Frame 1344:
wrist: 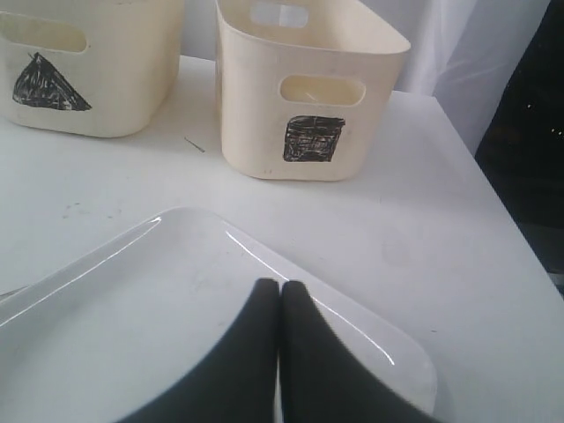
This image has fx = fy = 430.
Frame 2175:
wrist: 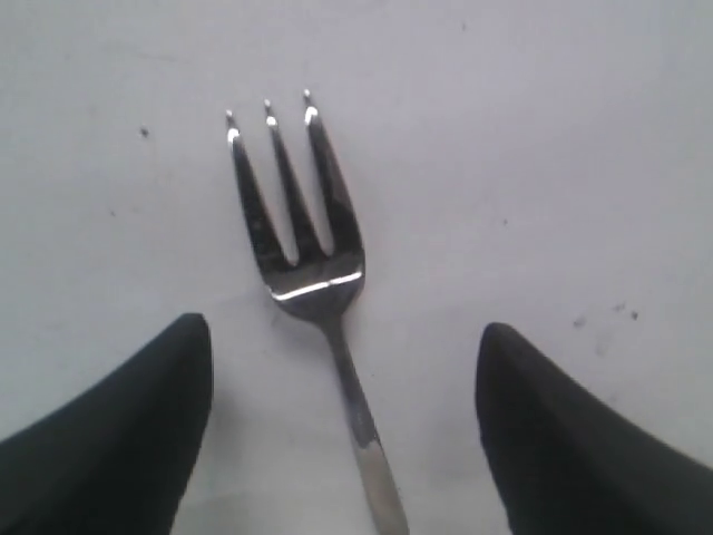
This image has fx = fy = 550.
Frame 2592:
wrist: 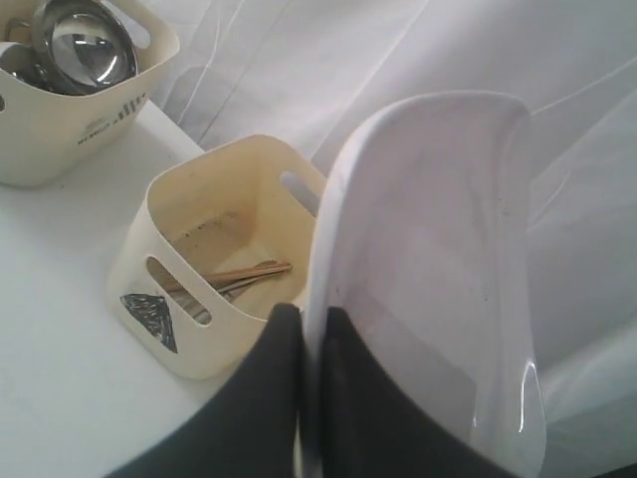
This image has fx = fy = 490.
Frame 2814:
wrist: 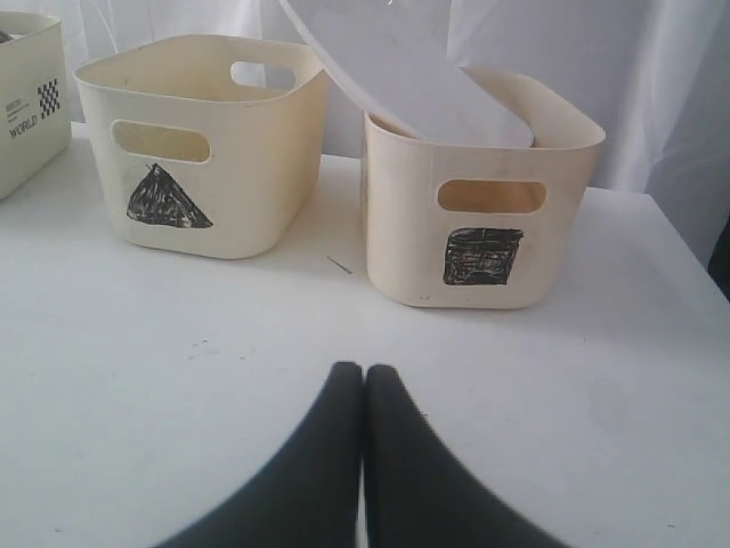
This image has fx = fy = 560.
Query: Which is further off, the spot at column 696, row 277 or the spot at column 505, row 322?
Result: The spot at column 696, row 277
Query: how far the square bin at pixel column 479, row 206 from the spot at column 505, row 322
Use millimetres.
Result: ~110mm
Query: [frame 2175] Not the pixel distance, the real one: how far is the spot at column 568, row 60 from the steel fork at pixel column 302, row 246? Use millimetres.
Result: ~78mm
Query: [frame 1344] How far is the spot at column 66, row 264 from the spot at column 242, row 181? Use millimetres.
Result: ~174mm
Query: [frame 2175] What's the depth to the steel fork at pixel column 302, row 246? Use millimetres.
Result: ~132mm
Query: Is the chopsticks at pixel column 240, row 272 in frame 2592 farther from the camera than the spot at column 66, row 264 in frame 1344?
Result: Yes
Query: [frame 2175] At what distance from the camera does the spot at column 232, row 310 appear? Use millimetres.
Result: ~141mm
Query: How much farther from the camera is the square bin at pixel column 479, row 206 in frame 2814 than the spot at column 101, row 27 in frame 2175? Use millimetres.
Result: 305mm
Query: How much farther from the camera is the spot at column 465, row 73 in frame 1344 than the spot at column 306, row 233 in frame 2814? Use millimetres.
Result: 164mm
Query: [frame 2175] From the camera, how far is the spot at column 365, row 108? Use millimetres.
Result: ~127mm
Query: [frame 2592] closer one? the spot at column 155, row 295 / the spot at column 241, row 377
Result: The spot at column 241, row 377
